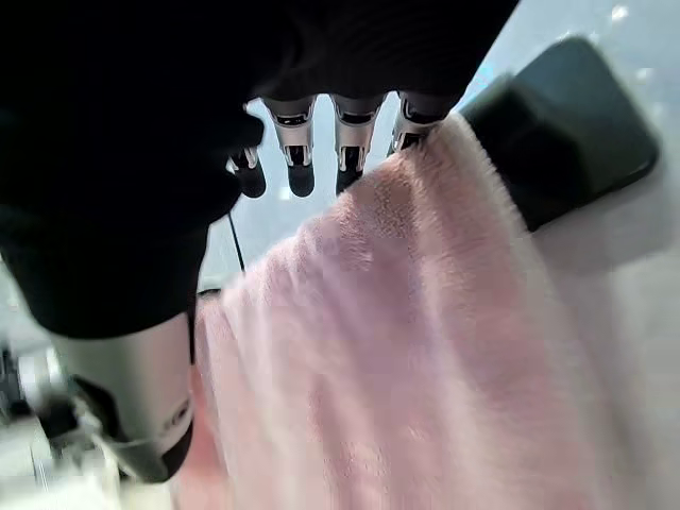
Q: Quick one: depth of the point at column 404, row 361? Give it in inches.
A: 6.0 in
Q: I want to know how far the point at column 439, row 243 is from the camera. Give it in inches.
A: 5.2 in
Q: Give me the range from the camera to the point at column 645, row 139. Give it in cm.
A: 10.1 cm
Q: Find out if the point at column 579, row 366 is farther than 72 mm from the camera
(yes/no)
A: yes
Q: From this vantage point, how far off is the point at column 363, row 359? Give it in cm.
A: 16.3 cm
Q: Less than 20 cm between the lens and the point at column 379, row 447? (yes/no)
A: yes
